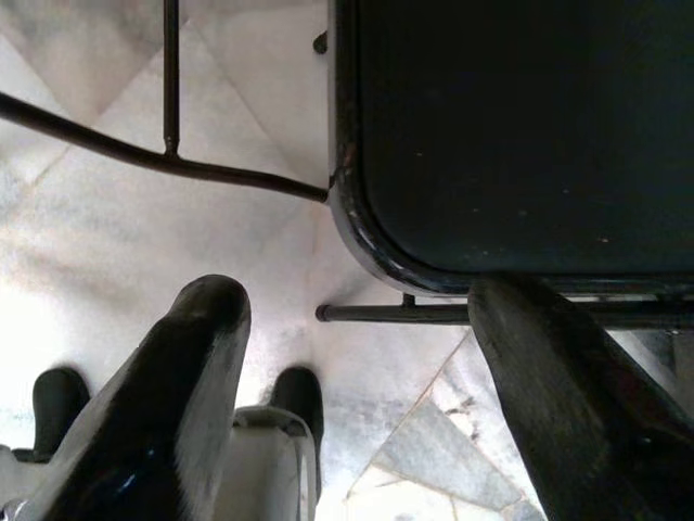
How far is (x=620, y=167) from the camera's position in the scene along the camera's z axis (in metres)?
0.26

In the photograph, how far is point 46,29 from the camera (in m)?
0.67

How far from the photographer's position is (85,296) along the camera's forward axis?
63.3cm

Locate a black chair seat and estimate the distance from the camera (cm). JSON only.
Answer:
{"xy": [519, 130], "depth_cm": 25.5}

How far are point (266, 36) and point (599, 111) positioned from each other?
1.832 feet

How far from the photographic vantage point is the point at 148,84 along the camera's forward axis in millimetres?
666

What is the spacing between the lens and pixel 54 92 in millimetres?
663

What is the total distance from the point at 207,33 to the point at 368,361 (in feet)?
1.84

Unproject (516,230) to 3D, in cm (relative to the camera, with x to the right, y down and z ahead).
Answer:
(9.7, -1.3, 25.3)

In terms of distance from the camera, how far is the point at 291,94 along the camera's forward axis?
663 mm

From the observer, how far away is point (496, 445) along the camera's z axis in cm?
62.5

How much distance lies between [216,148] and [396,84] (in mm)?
463

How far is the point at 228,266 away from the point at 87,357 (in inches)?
9.37

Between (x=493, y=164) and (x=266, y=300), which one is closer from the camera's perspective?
(x=493, y=164)

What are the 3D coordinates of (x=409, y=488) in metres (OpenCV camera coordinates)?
(0.086, 0.334, 0.616)

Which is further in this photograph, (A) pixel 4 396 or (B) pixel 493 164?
(A) pixel 4 396

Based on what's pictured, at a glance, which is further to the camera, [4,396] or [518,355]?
[4,396]

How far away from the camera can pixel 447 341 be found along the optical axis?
2.094ft
